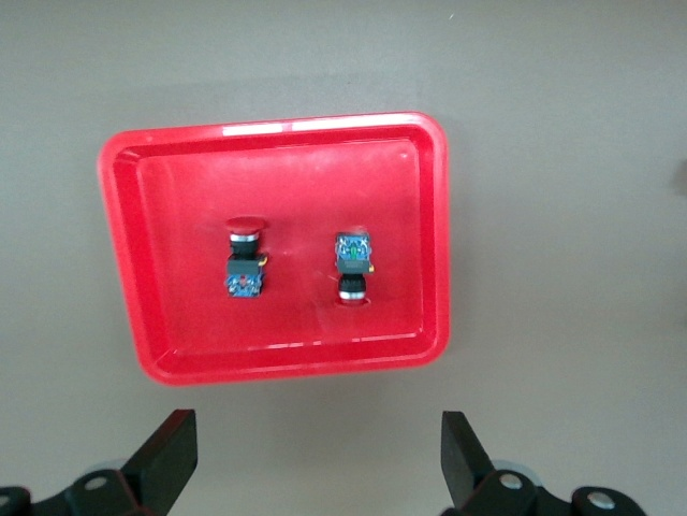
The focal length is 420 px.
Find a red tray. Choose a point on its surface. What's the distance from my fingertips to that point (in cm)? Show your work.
Where the fingertips would meet: at (320, 420), depth ≈ 16.4 cm
Red tray: at (172, 215), depth ≈ 42.8 cm
Forward = object depth - fingertip depth = 42.8 - 16.4 = 26.4 cm
Right of the fingertips ≈ -17.0 cm
Down from the fingertips ≈ -11.1 cm
Distance = sqrt(forward^2 + right^2 + down^2) = sqrt(26.4^2 + (-17.0)^2 + (-11.1)^2) = 33.3 cm
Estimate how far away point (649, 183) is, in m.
0.44
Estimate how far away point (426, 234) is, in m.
0.44
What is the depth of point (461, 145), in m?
0.43
